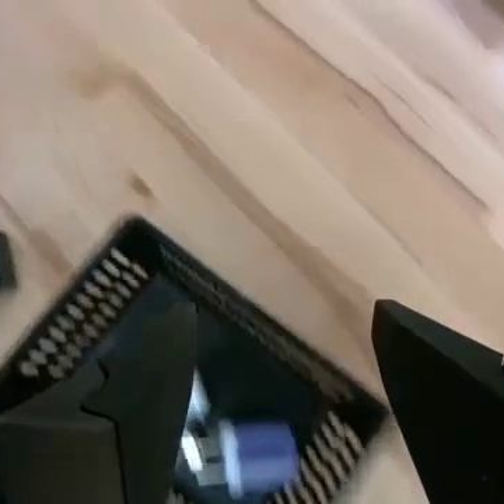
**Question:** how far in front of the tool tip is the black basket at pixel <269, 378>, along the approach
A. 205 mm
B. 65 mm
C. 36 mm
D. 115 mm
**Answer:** D

